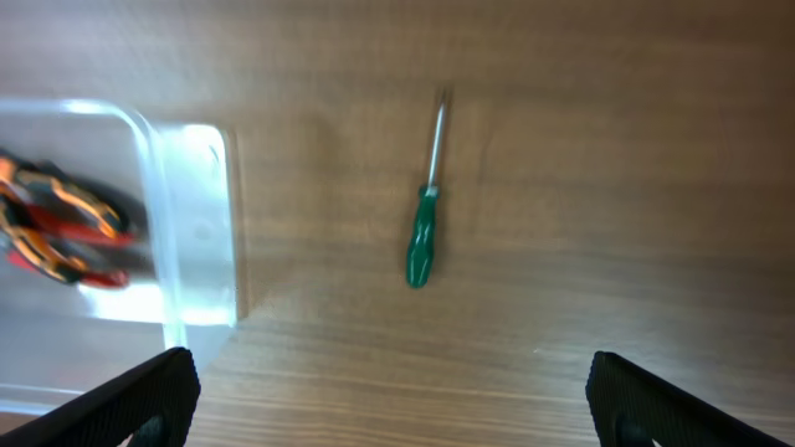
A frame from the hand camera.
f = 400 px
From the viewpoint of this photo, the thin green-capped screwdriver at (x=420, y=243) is 277 mm away.
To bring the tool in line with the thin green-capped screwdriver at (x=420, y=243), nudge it right.
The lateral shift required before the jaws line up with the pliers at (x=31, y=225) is 279 mm left.
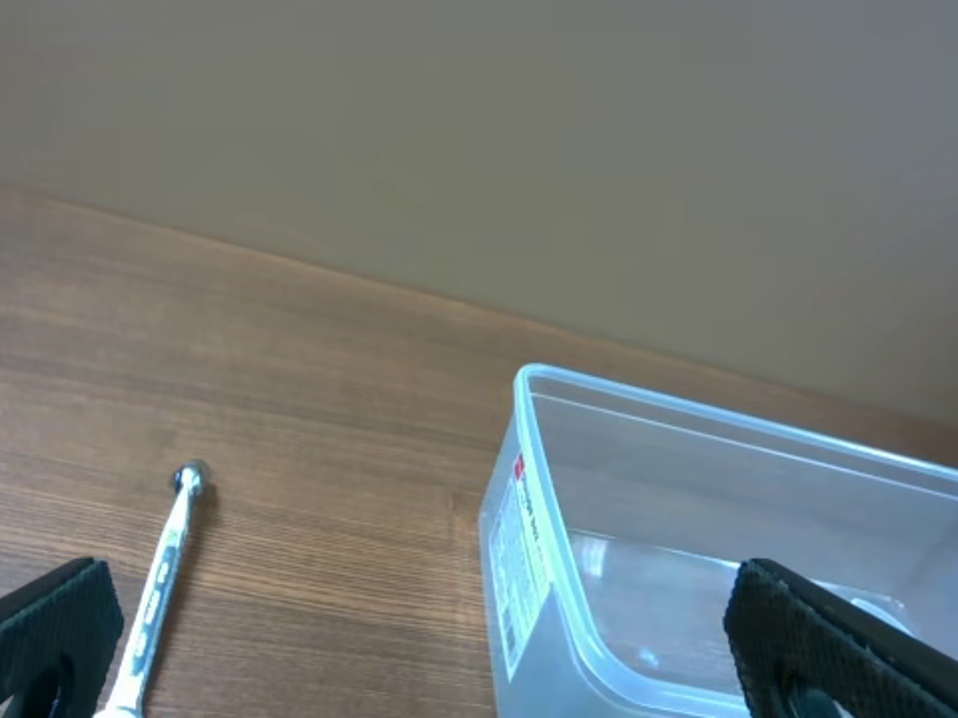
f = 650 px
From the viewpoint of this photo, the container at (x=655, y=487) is 373 mm away.
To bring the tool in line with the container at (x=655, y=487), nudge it right.
